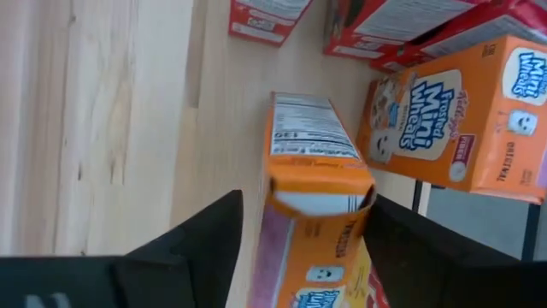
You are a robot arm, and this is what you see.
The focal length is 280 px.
The along-axis distance from the fingertips to the orange box at column 453, row 131 works out to 3.9 cm.
Centering the claw on the red box at column 514, row 17 means moving it 9.6 cm to the right and 7.0 cm up.
The approach-axis offset between the TCP and the red box at column 514, row 17 is 4.1 cm.
Seen from the wrist camera, the orange box at column 453, row 131 sits off the gripper axis vertically, at 1.8 cm up.
The left-right offset of the orange box at column 453, row 131 with respect to the end effector is 7.9 cm to the right.
